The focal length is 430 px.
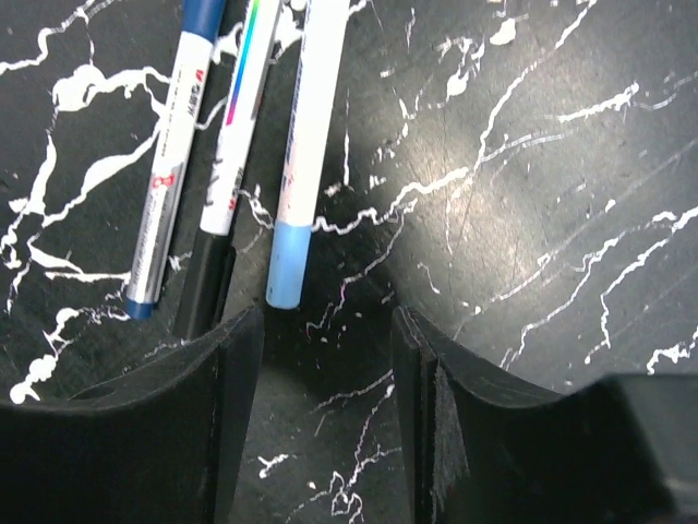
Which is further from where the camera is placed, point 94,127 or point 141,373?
point 94,127

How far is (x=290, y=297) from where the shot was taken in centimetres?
15.4

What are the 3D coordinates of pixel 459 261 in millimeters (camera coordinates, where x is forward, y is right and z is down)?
(157, 40, -2)

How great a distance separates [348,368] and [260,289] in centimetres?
4.6

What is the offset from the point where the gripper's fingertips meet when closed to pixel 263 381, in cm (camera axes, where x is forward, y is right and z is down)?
(2.1, -2.6, 2.9)

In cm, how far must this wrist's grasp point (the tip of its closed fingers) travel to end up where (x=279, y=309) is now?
2.3

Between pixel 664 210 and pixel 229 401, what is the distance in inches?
6.19

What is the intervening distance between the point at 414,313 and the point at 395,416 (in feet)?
0.19

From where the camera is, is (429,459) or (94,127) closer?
(429,459)

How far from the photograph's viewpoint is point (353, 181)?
152mm

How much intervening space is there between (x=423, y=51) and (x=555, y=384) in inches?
5.21

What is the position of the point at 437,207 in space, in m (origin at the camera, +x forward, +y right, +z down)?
(0.153, 0.031, -0.021)

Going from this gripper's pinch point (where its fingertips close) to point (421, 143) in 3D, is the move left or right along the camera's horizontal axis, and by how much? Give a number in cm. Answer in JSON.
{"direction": "right", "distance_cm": 3.3}

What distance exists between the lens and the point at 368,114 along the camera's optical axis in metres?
0.15

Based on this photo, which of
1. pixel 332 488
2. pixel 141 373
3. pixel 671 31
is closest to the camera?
pixel 141 373

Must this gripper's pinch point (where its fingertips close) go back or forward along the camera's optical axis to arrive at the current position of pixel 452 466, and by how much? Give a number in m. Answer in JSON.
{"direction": "back", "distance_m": 0.077}

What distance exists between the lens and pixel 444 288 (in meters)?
0.16

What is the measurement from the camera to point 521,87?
14.3cm

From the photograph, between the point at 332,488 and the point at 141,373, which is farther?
the point at 332,488

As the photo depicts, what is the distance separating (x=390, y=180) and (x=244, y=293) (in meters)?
0.07

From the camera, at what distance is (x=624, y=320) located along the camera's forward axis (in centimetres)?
16.0

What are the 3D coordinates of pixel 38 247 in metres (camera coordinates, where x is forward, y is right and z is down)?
(0.162, -0.119, -0.007)

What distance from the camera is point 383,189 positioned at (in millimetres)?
152

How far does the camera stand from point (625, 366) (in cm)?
16.4

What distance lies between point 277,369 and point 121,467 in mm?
115

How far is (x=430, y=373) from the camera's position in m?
0.09

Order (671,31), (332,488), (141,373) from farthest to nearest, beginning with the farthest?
(332,488)
(671,31)
(141,373)
